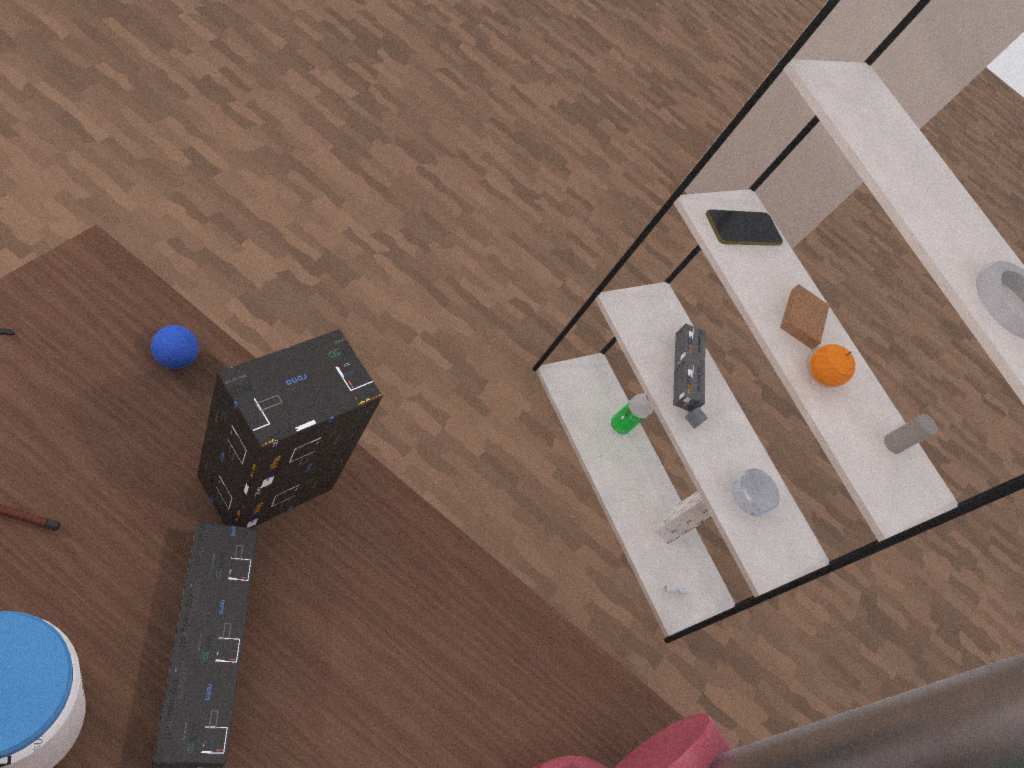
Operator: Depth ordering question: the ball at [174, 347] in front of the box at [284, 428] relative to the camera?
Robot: No.
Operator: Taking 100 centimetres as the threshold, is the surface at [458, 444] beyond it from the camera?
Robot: Yes.
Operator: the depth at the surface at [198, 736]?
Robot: 56.3 centimetres.
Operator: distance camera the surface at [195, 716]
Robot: 56.8 centimetres.
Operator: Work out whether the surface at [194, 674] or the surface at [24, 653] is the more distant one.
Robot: The surface at [194, 674].
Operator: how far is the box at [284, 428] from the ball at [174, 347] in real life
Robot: 21.9 centimetres.
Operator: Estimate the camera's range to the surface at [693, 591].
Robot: 170.1 centimetres.
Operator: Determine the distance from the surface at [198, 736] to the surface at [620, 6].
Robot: 284.8 centimetres.
